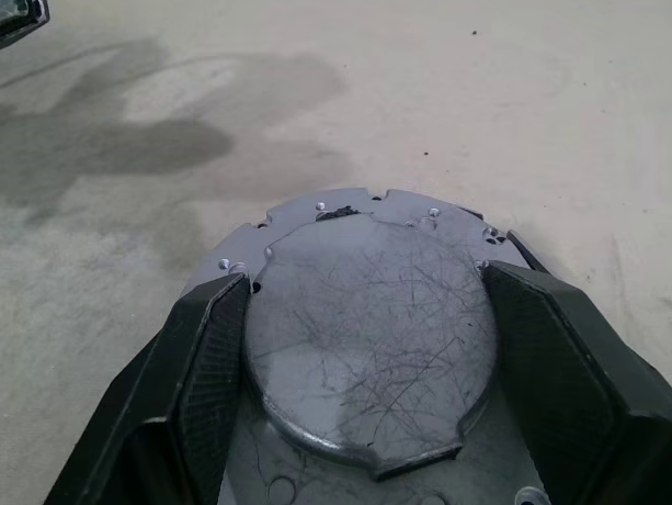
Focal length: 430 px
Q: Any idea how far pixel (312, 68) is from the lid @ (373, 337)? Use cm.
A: Roughly 18.3 centimetres.
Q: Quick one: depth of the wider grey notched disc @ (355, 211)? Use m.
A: It's roughly 0.119 metres from the lens.
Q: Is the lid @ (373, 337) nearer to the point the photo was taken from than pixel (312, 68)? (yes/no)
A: yes
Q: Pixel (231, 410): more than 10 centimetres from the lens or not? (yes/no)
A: no
